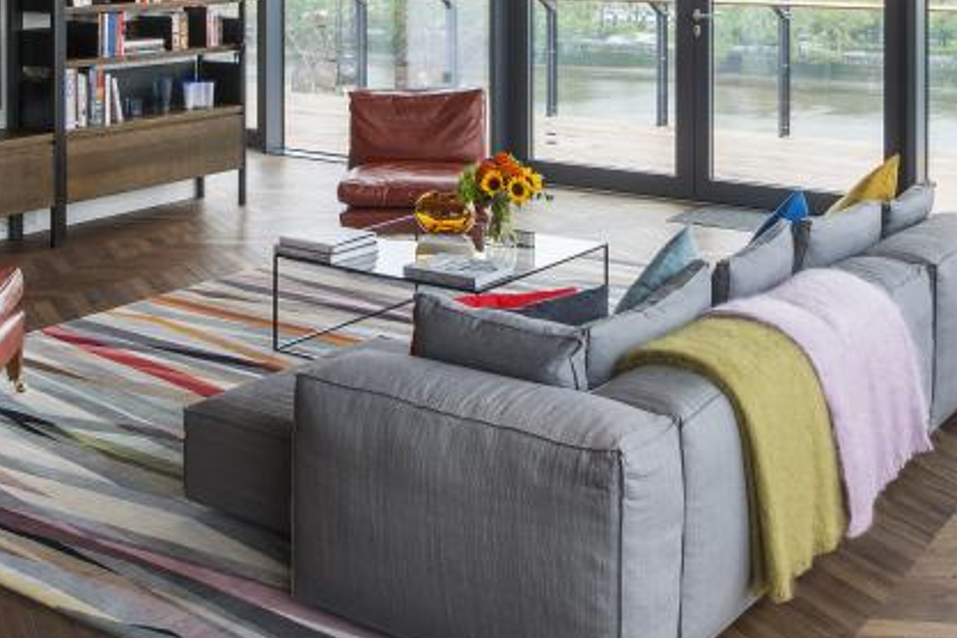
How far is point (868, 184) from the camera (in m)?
5.363
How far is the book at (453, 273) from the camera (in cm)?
565.6
